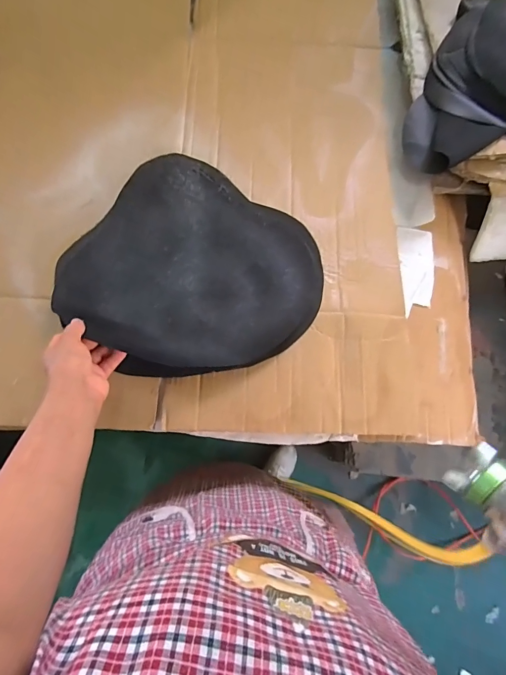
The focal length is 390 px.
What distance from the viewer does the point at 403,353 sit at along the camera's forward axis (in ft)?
1.971

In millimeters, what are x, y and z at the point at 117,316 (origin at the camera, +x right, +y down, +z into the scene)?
(-191, -30, 543)

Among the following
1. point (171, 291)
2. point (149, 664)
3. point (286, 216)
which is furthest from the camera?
point (286, 216)

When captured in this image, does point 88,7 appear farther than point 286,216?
Yes

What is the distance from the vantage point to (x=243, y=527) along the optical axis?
447 millimetres

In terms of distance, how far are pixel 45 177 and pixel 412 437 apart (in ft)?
2.303

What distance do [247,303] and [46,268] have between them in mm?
308

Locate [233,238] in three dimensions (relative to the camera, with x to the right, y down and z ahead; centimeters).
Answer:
(-2.9, -15.3, 59.5)

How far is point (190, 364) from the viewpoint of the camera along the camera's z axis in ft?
1.789

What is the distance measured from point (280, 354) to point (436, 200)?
400mm

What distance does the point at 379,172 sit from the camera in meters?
0.666

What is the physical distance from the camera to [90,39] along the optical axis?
2.228ft

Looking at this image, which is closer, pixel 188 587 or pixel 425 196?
pixel 188 587

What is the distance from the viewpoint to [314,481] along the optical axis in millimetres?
1217

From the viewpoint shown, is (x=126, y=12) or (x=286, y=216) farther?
(x=126, y=12)

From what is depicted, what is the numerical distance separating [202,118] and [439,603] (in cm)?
144.1

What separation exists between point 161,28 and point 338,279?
0.571m

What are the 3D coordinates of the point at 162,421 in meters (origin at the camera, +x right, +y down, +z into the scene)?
(-0.129, 0.121, 0.552)

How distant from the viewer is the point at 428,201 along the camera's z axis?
0.671 meters

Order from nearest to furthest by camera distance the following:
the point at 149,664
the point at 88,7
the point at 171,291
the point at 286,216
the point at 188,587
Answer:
the point at 149,664
the point at 188,587
the point at 171,291
the point at 286,216
the point at 88,7

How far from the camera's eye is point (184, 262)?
0.582 metres

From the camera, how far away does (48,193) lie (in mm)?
610
